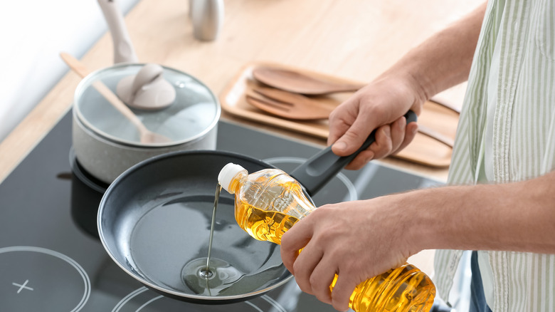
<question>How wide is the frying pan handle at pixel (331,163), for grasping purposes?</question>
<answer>0.1 feet.</answer>
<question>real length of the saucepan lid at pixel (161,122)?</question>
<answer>0.7 feet.</answer>
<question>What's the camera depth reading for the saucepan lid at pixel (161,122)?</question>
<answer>4.3 feet.</answer>
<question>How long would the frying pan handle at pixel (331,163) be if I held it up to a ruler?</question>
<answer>0.5 feet.</answer>
